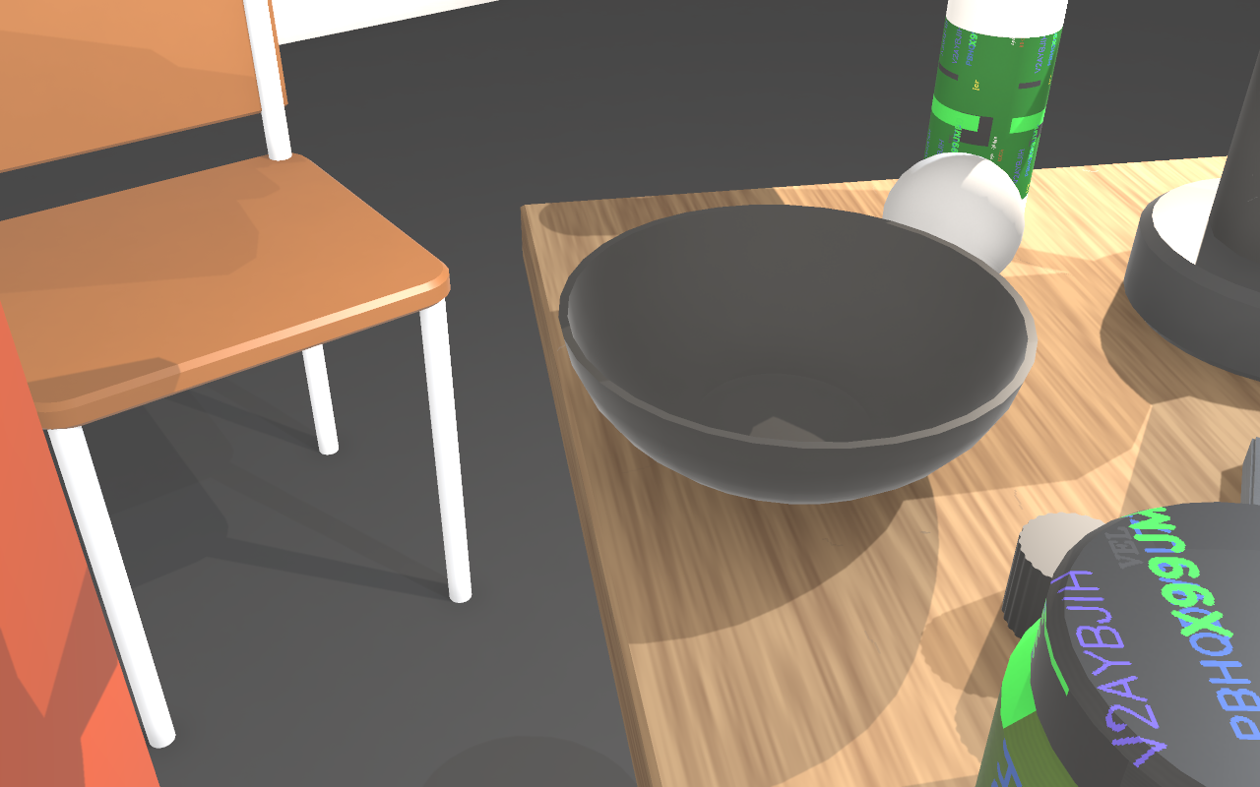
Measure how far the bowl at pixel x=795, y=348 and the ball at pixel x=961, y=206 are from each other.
8.7 centimeters
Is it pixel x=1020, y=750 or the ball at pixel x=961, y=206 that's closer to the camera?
pixel x=1020, y=750
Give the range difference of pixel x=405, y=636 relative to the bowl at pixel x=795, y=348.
102.0 centimeters
